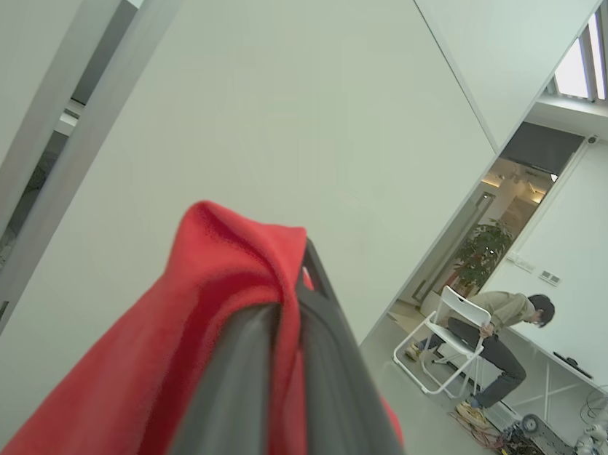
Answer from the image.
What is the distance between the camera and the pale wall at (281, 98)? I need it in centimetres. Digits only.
59.1
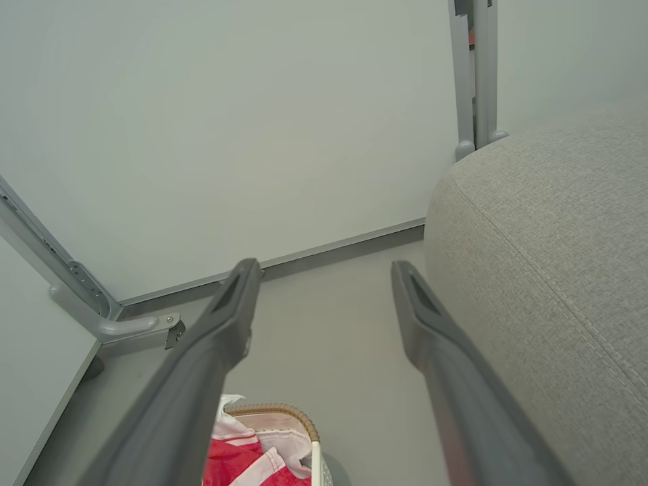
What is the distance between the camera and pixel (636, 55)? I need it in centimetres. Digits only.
61.5
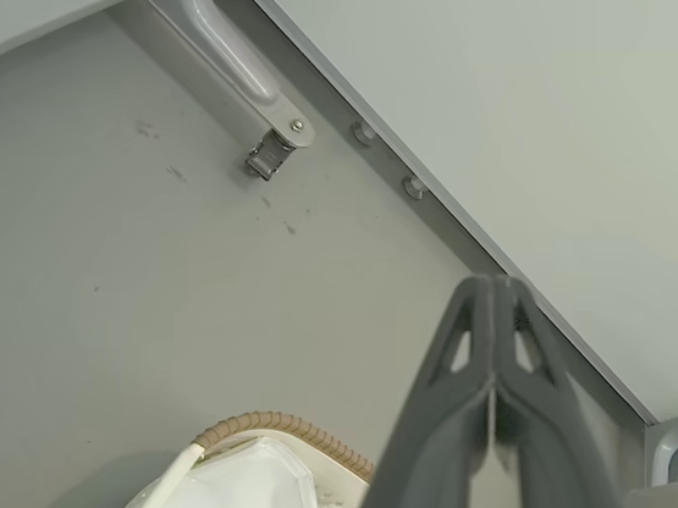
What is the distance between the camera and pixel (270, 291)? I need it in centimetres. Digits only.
65.3
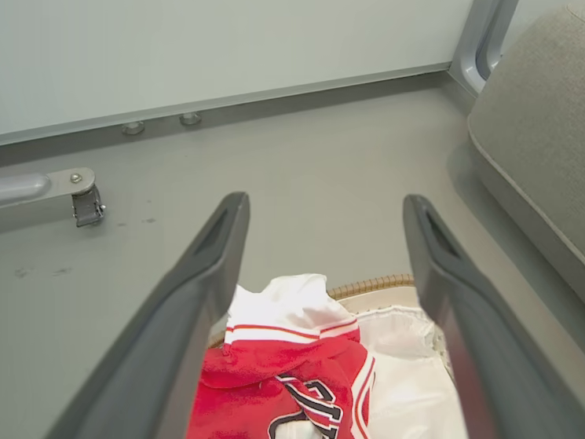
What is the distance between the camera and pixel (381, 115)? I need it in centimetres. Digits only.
77.7
